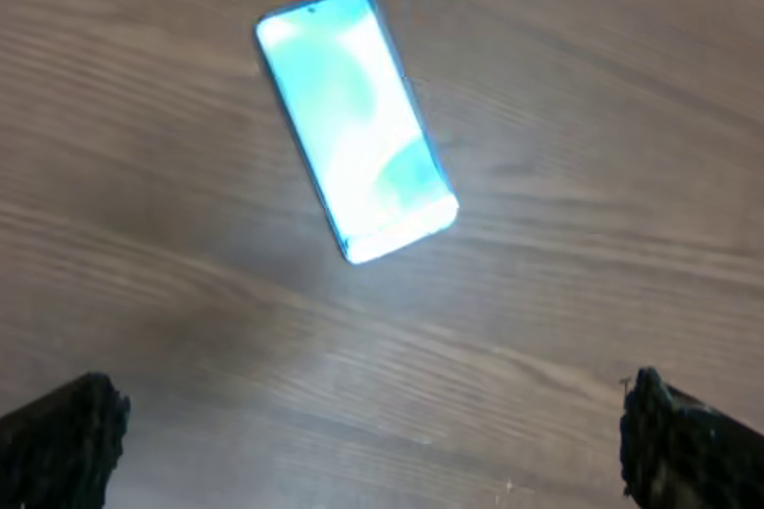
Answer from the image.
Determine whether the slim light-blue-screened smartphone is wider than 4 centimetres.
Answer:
Yes
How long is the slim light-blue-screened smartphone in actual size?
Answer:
~15.8 centimetres
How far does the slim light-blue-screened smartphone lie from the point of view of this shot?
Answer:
~32.7 centimetres
